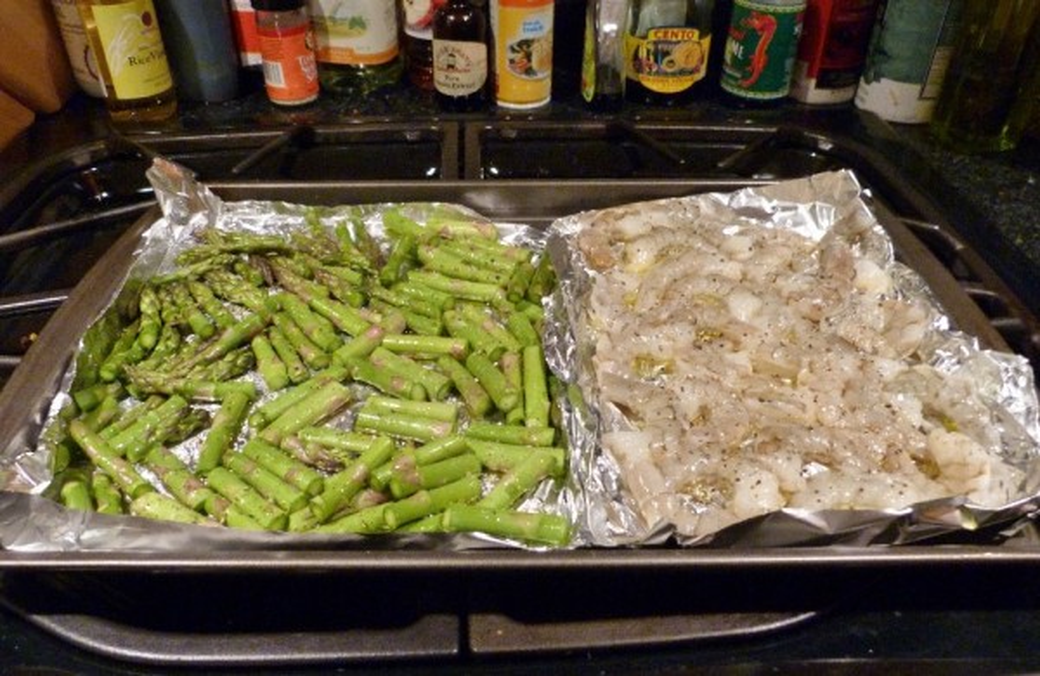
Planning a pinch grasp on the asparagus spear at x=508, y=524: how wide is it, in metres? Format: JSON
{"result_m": 0.009}
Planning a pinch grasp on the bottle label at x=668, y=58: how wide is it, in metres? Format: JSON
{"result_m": 0.048}
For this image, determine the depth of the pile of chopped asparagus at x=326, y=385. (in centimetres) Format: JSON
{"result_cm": 50.3}
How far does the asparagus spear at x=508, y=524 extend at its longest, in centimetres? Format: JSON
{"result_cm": 4.8}
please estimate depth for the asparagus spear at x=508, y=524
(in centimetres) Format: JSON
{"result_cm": 43.6}
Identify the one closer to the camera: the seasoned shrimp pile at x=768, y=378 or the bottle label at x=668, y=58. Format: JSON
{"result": "seasoned shrimp pile"}
